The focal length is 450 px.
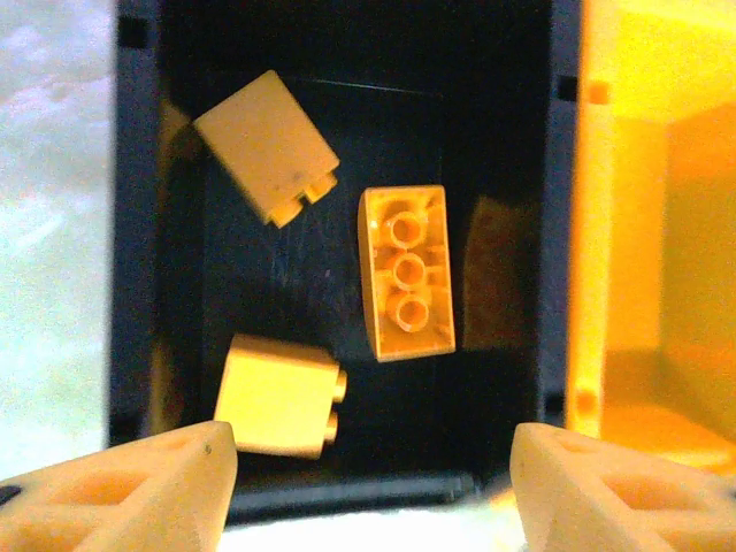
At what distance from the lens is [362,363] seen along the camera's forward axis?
192 millimetres

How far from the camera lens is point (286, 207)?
0.515ft

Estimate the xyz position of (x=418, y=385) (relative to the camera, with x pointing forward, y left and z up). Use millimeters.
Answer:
(197, -22, -48)

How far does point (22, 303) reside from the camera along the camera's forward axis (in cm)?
16.6

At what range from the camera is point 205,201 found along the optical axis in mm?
175

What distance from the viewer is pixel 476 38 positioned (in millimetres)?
146

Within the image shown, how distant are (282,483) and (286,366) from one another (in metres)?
0.04

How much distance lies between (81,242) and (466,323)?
0.15m

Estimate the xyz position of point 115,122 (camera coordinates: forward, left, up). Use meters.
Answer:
(0.101, 0.057, 0.034)

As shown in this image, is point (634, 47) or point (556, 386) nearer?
point (556, 386)

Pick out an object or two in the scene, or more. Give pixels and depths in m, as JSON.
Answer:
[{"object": "black bin", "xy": [139, 230], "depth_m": 0.102}]

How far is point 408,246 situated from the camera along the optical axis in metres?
0.17

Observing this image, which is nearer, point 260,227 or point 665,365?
point 260,227

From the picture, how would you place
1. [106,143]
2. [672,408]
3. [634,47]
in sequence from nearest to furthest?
[634,47] → [106,143] → [672,408]

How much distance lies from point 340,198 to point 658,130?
0.537 ft

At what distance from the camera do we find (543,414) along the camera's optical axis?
0.13 metres

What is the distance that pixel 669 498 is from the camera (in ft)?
0.22

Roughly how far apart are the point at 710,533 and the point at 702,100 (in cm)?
20.1
